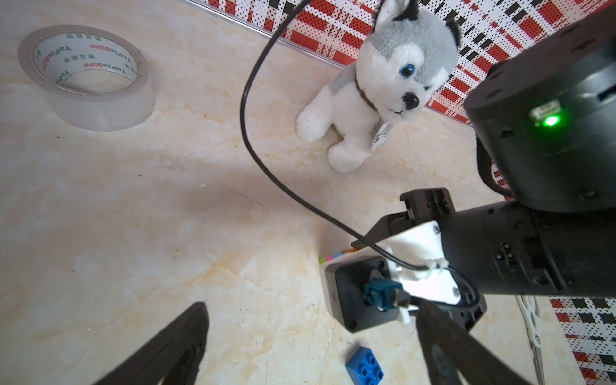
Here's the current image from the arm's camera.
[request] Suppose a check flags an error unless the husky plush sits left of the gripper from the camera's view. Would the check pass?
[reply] no
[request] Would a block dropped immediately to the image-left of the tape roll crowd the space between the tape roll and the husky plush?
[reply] no
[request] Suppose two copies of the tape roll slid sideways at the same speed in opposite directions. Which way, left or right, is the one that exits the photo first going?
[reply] left
